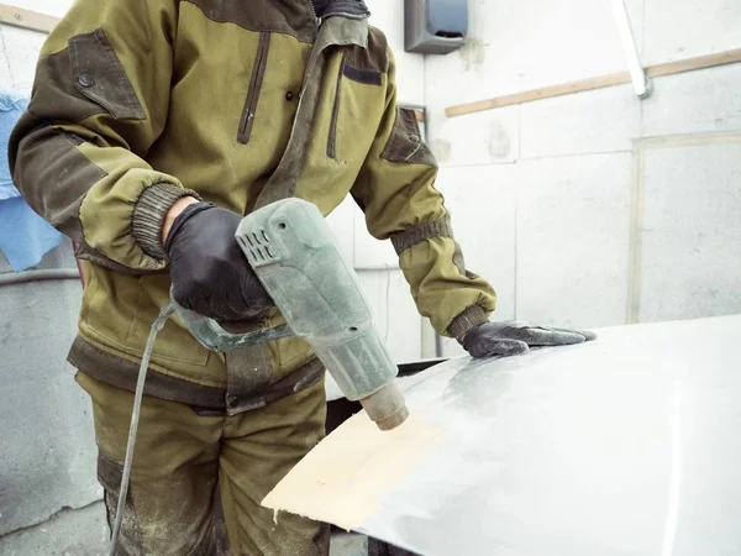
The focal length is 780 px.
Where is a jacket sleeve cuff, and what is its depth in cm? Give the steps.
Pixel: (154, 216)
Edge pixels: (142, 250), (168, 183)
Span in pixels = √((168 − 142)² + (250 − 183)²) = 72 px
Physical span ≈ 7.3 cm
Distance from the camera = focal length × physical span / span in pixels = 780 × 7.3 / 72 = 79.1 cm
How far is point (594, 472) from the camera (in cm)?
72.8
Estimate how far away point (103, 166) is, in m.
0.830
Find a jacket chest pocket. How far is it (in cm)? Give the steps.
Pixel: (255, 88)
Edge pixels: (242, 143), (267, 32)
Span in pixels = √((267 − 242)² + (143 − 32)²) = 114 px
Physical span ≈ 14.5 cm
Distance from the camera = focal length × physical span / span in pixels = 780 × 14.5 / 114 = 99.2 cm
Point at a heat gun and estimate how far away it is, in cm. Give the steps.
Pixel: (311, 305)
Edge pixels: (245, 216), (400, 421)
Span in pixels = √((400 − 245)² + (421 − 216)²) = 257 px
Physical span ≈ 25.4 cm
Distance from the camera = focal length × physical span / span in pixels = 780 × 25.4 / 257 = 77.1 cm
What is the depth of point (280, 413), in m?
1.125
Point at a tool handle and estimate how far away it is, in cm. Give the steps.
Pixel: (224, 336)
Edge pixels: (178, 316), (294, 335)
Span in pixels = √((294 − 178)² + (335 − 316)²) = 118 px
Physical span ≈ 13.0 cm
Distance from the camera = focal length × physical span / span in pixels = 780 × 13.0 / 118 = 85.9 cm
